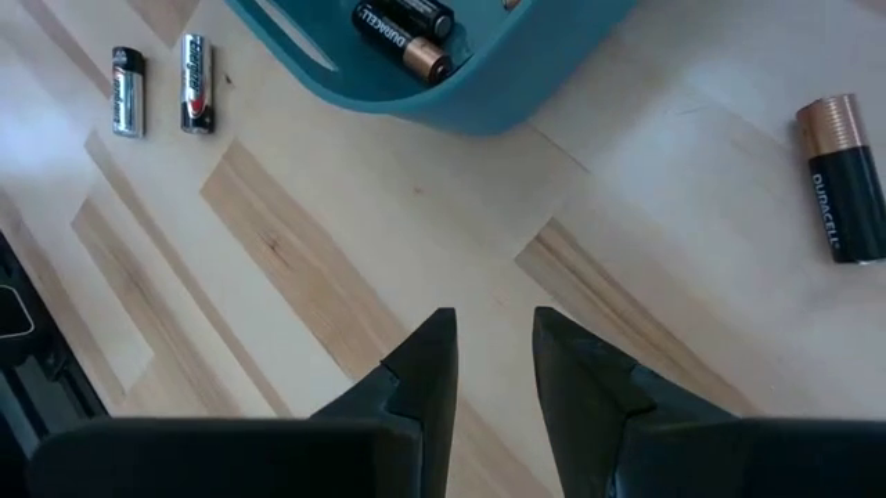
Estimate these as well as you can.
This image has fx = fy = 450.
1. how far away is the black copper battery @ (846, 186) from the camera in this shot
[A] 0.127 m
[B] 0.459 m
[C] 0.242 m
[A] 0.127 m
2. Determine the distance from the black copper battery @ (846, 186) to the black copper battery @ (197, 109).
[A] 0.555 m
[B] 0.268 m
[B] 0.268 m
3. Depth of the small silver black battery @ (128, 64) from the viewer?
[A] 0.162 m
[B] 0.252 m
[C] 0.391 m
[B] 0.252 m
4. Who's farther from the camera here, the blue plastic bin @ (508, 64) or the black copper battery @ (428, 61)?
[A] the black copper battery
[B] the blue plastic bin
[A] the black copper battery
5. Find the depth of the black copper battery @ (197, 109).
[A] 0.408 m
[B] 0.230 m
[B] 0.230 m
